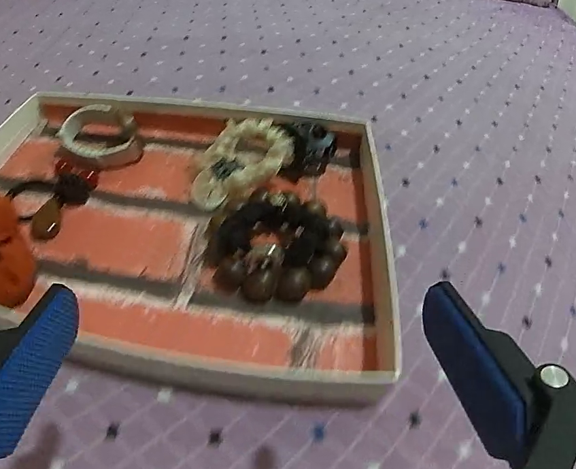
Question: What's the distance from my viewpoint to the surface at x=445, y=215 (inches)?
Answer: Estimated at 13.2 inches.

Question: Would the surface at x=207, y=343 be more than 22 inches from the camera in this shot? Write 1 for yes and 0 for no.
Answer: 0

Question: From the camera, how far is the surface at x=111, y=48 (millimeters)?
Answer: Its depth is about 505 millimeters.

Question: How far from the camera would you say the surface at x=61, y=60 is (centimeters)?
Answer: That's 48.0 centimeters.

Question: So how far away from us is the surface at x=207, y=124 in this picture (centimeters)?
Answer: It's 37.0 centimeters away.

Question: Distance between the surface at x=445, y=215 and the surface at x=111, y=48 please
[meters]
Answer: My estimate is 0.477 meters.

